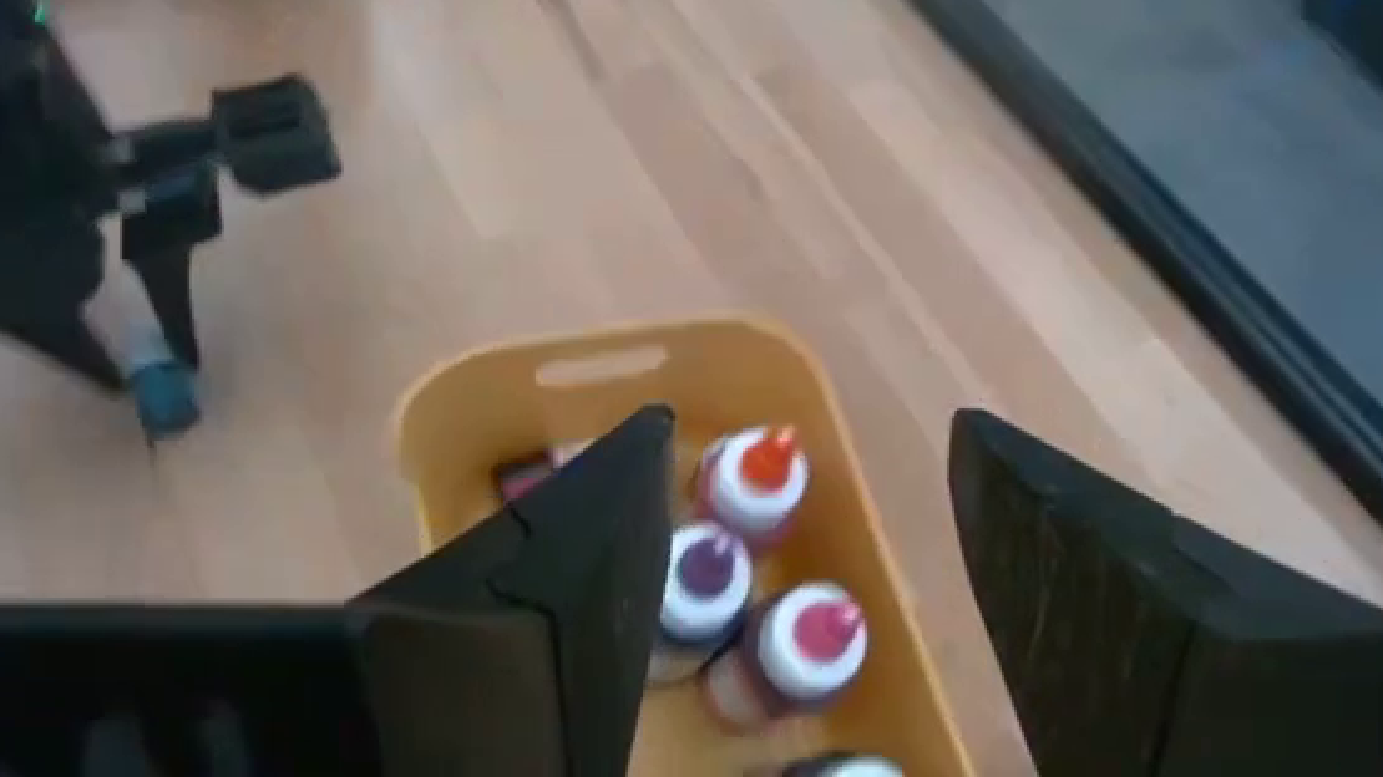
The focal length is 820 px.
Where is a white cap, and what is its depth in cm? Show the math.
Position in the image: (806, 676)
Endpoints: (812, 583), (812, 698)
Size in the image = 698 − 583 = 115 px
Real size ≈ 2.9 cm
Depth = focal length × real size ÷ size in the image = 820 × 2.9 ÷ 115 = 20.7 cm
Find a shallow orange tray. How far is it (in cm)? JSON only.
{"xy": [529, 394], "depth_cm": 27.9}
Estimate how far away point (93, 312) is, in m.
0.323
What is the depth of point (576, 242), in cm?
39.1
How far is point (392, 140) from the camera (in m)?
0.401
